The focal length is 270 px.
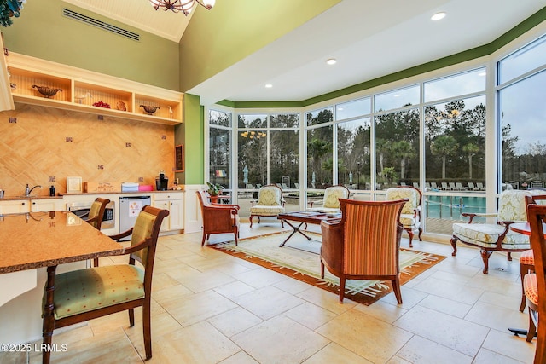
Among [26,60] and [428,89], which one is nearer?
[26,60]

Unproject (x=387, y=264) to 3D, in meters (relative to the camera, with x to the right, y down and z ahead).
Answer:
(1.06, 0.77, 2.46)

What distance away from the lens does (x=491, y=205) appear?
447 cm

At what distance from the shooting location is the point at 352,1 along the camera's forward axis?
107 inches

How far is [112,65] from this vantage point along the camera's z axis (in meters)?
5.00

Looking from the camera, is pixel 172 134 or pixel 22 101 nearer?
pixel 22 101

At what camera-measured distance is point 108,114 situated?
512 cm

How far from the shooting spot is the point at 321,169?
715 centimetres

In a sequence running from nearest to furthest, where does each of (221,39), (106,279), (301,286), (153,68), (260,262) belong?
(106,279), (301,286), (260,262), (221,39), (153,68)

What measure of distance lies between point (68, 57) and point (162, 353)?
5.12 metres

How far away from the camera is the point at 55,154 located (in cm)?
463

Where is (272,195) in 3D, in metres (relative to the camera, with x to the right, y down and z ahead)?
(-0.01, 0.34, 6.66)

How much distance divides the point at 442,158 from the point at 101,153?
21.6 ft

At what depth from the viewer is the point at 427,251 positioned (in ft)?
14.1

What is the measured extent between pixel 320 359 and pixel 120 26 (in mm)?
6257

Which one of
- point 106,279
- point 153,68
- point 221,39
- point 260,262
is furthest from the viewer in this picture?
point 153,68

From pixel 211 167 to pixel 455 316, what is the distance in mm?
5810

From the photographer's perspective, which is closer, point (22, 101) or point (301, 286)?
point (301, 286)

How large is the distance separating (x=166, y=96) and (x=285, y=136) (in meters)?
3.25

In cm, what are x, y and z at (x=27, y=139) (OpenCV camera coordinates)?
(-405, -70, 438)

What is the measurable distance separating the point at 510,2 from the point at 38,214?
5.96 meters

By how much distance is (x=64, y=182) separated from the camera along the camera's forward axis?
4.72 metres

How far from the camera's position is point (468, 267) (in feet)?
11.6
